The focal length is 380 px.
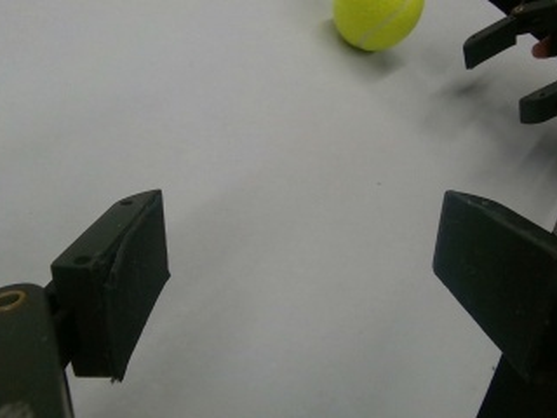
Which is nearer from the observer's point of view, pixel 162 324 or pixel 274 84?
pixel 162 324

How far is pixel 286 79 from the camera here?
0.856 ft

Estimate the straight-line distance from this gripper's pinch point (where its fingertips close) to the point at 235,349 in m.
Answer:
0.08

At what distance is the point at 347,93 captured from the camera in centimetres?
27.7

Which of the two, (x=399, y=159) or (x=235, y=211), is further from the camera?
(x=399, y=159)

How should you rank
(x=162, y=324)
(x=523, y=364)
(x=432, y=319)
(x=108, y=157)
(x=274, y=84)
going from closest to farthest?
(x=523, y=364) < (x=162, y=324) < (x=108, y=157) < (x=432, y=319) < (x=274, y=84)

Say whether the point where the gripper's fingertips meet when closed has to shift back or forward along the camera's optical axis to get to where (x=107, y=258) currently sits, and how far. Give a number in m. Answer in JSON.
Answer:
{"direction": "back", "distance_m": 0.043}

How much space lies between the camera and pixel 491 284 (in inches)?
3.35

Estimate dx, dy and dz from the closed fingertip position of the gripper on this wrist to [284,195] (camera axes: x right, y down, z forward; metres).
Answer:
(-0.002, -0.009, 0.101)

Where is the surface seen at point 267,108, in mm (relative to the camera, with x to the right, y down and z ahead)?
(-7, -64, 241)

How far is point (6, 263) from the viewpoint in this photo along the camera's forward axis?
0.481ft

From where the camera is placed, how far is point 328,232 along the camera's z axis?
211 millimetres

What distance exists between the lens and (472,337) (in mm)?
213

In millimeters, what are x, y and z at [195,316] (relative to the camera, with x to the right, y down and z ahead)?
(-36, 47, 164)

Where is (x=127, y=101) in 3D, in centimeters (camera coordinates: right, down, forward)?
(-8.4, -5.9, 20.6)

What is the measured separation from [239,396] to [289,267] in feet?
0.21

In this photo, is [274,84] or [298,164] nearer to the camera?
[298,164]

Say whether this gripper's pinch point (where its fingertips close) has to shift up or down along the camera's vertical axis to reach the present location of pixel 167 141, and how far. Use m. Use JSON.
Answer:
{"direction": "up", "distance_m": 0.038}

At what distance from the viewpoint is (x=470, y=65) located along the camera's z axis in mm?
308

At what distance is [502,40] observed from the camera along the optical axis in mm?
296

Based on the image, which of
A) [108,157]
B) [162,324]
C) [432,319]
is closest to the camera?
[162,324]

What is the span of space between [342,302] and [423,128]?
0.540 feet

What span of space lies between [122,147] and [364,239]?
14.1 cm

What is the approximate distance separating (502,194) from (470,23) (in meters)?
0.22

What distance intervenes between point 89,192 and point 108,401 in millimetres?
91

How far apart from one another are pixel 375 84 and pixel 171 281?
218mm

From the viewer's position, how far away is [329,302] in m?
0.19
